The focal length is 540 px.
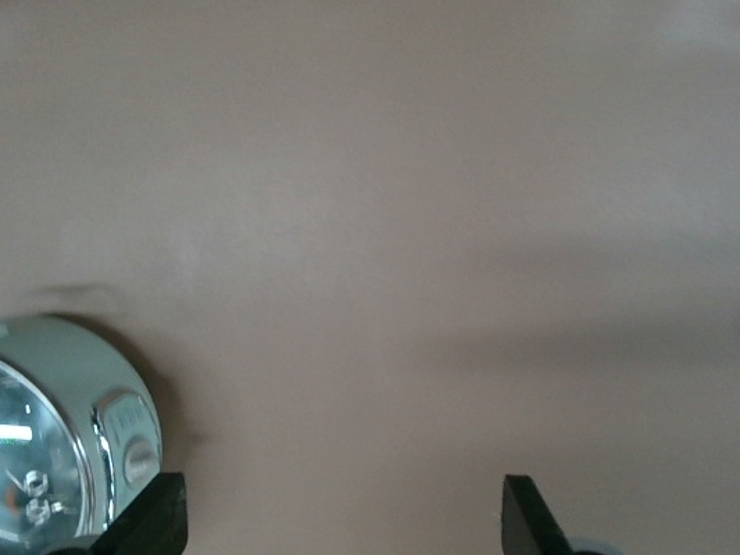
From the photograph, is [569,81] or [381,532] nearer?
[569,81]

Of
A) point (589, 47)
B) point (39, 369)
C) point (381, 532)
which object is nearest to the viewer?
point (39, 369)

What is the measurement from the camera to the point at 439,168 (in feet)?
1.669

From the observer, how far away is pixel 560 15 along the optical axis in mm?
495

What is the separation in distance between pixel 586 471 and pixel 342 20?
49.0 cm

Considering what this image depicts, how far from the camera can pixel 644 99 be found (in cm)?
49.4

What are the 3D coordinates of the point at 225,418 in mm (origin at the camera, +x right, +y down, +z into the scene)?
(-144, 141, 535)

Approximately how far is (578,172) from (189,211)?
371mm

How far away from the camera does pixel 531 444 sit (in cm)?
51.5

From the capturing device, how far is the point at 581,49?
19.51 inches

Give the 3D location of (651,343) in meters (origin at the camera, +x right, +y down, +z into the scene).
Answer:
(0.268, 0.063, 0.503)

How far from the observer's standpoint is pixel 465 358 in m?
0.516

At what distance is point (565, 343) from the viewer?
50.9cm

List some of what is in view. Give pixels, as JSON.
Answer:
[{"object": "glass lid", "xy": [13, 434]}]

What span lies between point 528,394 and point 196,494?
34.9 centimetres

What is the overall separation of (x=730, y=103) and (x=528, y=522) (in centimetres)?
51.8

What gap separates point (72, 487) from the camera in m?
0.479
